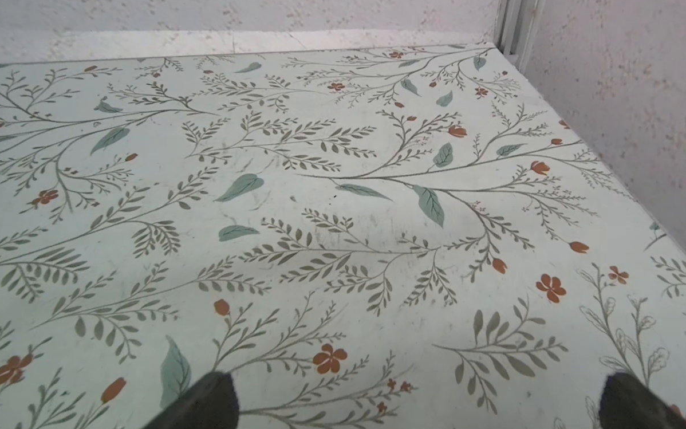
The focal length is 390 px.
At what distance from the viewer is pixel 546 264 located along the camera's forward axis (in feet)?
0.713

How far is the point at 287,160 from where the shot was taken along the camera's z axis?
299mm

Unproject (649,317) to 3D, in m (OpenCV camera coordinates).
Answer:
(0.170, 0.054, 0.188)

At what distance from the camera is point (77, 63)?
0.413 m

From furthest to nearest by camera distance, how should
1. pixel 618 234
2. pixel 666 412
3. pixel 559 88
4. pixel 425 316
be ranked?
pixel 559 88
pixel 618 234
pixel 425 316
pixel 666 412

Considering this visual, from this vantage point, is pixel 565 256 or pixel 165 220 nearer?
pixel 565 256

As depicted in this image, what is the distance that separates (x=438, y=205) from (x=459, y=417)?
0.125 meters

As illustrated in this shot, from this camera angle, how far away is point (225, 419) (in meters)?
0.103

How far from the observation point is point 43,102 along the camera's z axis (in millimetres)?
366

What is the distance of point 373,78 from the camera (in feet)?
1.233

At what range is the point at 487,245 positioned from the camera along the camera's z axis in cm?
23.1

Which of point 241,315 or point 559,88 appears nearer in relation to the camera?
point 241,315

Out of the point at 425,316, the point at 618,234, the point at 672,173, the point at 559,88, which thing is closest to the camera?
the point at 425,316

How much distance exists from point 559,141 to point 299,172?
21.5 cm

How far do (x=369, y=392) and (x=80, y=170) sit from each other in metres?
0.247

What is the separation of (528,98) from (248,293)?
29.4 cm

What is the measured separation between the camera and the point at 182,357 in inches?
8.11

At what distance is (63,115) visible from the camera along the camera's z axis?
0.352 m

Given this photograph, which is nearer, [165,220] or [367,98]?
[165,220]

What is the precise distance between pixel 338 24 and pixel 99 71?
24.0cm

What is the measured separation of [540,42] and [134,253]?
0.449 meters

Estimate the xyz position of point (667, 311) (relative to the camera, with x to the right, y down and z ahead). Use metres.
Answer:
(0.182, 0.052, 0.188)

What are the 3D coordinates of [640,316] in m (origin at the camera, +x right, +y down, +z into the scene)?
(0.165, 0.054, 0.189)
